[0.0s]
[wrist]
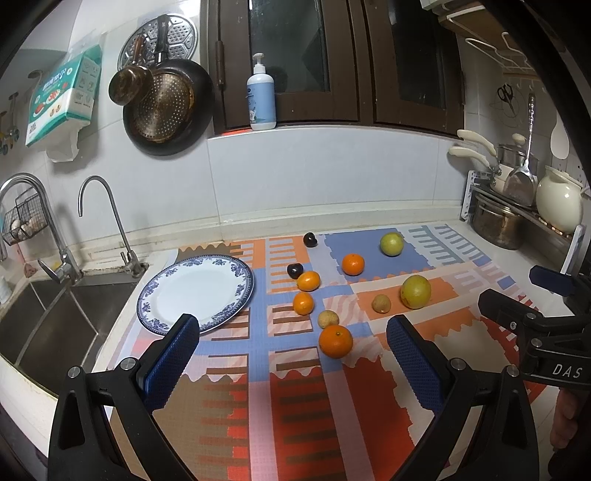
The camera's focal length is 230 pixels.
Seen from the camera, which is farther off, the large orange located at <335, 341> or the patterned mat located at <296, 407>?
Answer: Looks like the large orange.
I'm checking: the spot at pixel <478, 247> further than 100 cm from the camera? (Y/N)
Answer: N
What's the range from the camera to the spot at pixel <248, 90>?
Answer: Roughly 39.3 cm.
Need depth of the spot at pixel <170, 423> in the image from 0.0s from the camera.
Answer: I'd say 16.8 cm.
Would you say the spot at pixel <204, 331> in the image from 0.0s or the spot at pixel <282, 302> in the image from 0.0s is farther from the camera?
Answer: That's the spot at pixel <282, 302> in the image from 0.0s.
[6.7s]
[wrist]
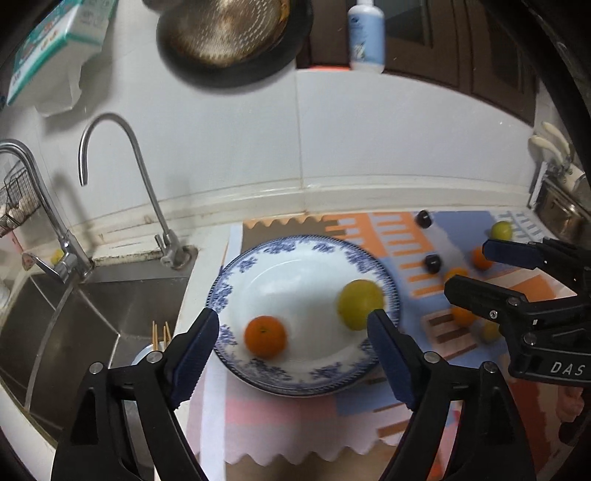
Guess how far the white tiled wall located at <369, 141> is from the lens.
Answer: Somewhere near 33.0 cm.
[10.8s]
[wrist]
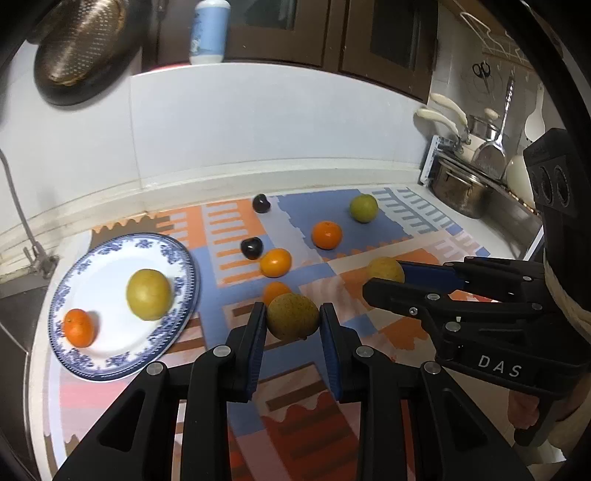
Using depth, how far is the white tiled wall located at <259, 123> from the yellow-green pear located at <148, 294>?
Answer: About 32.1 cm.
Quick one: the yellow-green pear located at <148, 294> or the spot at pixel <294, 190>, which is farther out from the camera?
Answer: The spot at pixel <294, 190> is more distant.
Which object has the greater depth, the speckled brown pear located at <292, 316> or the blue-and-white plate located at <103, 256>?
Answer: Farther: the blue-and-white plate
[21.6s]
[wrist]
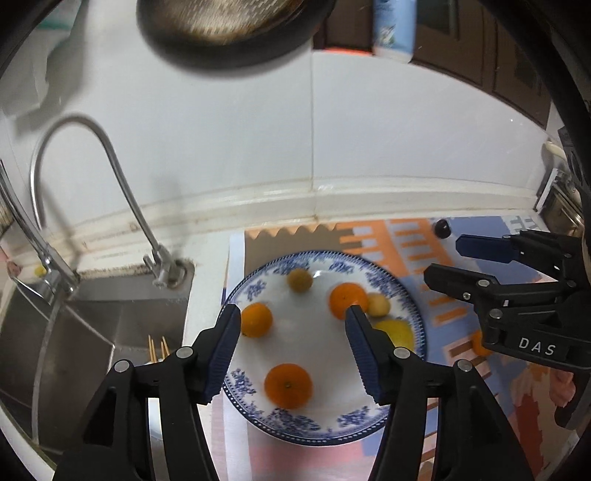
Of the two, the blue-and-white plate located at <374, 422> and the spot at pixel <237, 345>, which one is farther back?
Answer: I think the spot at pixel <237, 345>.
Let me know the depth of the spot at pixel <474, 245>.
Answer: About 13.5 cm.
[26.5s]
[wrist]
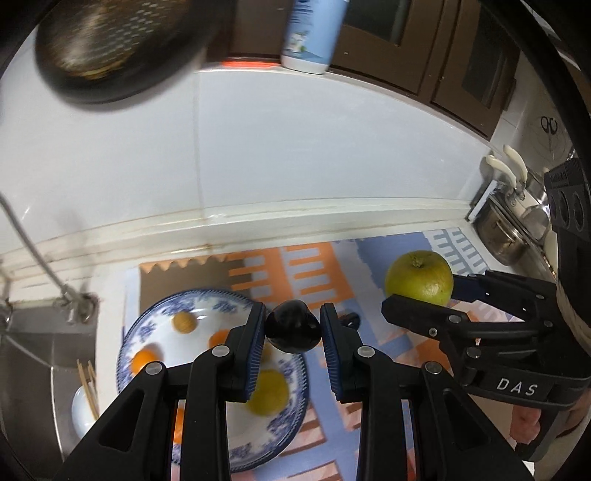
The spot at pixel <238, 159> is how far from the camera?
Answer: Depth: 25.5 cm.
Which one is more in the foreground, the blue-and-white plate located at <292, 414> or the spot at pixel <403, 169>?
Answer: The blue-and-white plate located at <292, 414> is closest.
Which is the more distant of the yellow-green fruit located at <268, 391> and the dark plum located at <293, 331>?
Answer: That would be the yellow-green fruit.
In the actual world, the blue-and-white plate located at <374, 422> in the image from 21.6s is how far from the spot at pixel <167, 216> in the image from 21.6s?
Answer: Just about 37.3 cm.
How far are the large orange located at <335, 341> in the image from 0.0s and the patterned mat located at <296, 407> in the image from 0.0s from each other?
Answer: approx 8.6 cm
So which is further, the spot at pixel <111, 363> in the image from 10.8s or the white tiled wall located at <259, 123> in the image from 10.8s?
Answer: The white tiled wall located at <259, 123> in the image from 10.8s is farther.
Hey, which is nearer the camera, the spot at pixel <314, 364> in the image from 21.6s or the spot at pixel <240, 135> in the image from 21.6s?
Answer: The spot at pixel <314, 364> in the image from 21.6s is closer.
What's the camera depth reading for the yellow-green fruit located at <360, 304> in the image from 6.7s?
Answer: The camera is 19.5 cm from the yellow-green fruit located at <360, 304> in the image from 6.7s.
